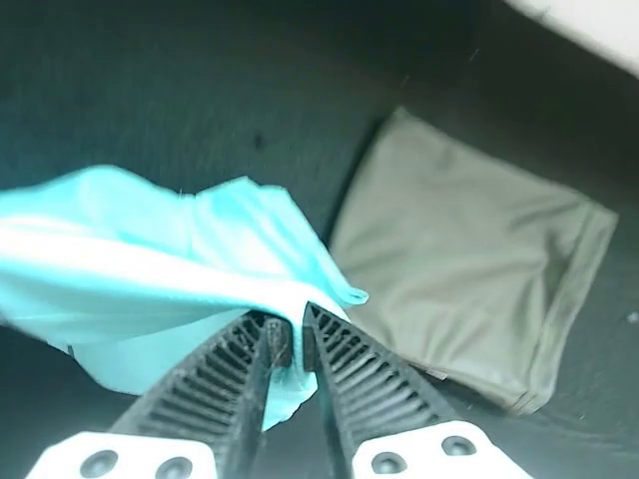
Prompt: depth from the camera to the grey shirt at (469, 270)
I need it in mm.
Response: 326 millimetres

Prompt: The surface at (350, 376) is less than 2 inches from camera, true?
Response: no

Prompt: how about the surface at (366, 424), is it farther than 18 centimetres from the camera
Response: no

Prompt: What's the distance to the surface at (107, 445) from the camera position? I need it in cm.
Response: 7.4 centimetres

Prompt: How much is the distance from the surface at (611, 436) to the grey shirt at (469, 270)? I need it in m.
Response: 0.168 metres

